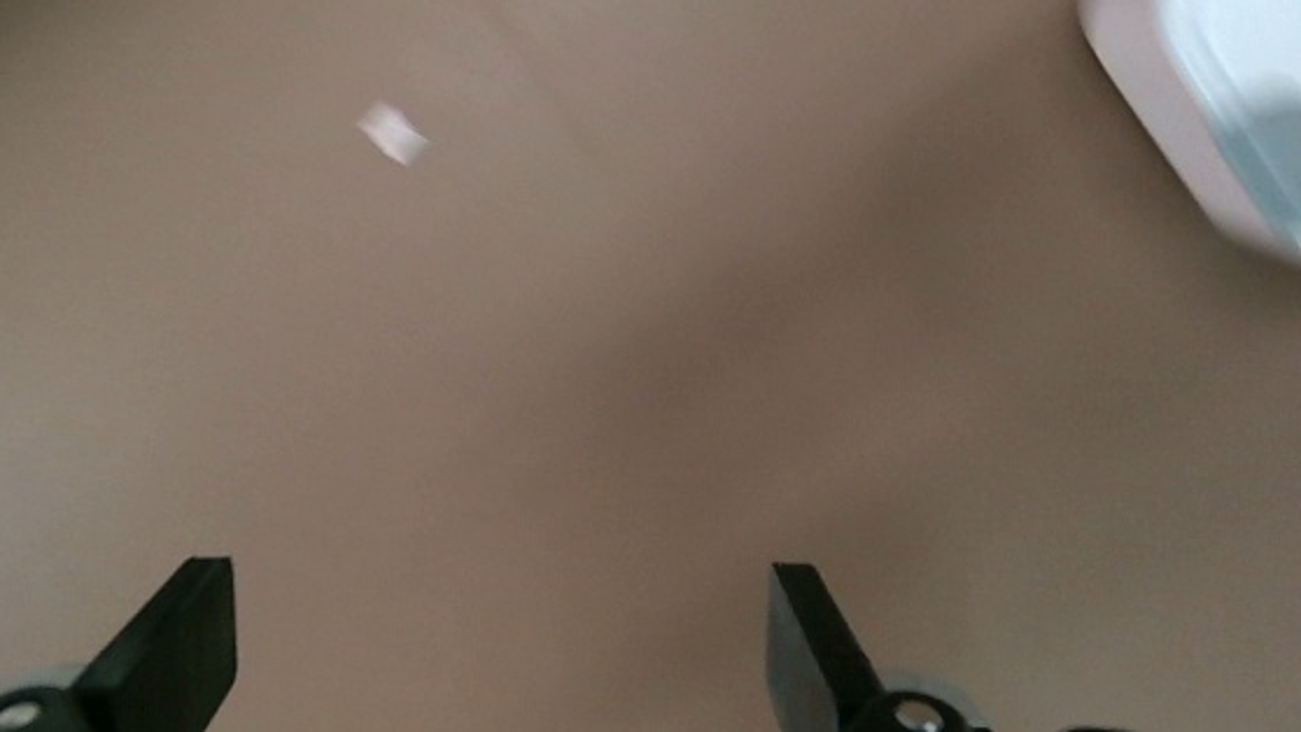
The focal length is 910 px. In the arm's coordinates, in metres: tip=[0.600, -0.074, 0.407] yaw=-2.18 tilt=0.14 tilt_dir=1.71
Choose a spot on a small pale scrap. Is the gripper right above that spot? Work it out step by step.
Small pale scrap: at (395, 136)
Going straight down, the gripper lands at: (611, 223)
Offset right in the picture ≈ -0.132 m
Offset up in the picture ≈ 0.055 m
Picture right, in the arm's axes = (cos(yaw), sin(yaw)) = (cos(-2.18), sin(-2.18)) = (-0.572, -0.820)
Picture up, in the arm's axes = (-sin(yaw), cos(yaw)) = (0.820, -0.572)
Move = offset right × picture right + offset up × picture up = -0.132 × (-0.572, -0.820) + 0.055 × (0.820, -0.572) = (0.121, 0.077) m
Target = tip + move = (0.600, -0.074) + (0.121, 0.077) = (0.721, 0.003) m
Distance to move = √(0.121² + 0.077²) = 0.143 m
Lined up (within 0.02 m)? 0.143 ≥ 0.02, so no
